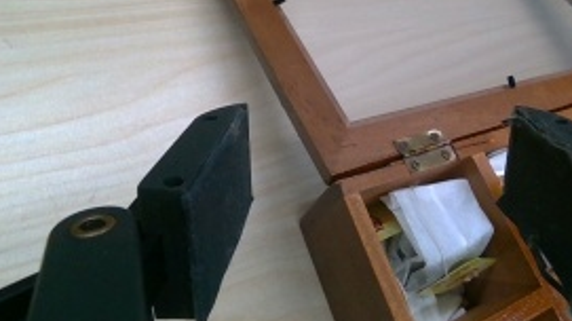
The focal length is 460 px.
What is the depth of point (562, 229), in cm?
8.1
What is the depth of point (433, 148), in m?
0.186
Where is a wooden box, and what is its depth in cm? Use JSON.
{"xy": [425, 24], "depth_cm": 30.0}
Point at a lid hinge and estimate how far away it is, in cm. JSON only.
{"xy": [427, 153], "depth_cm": 18.4}
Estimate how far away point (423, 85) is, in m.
0.272
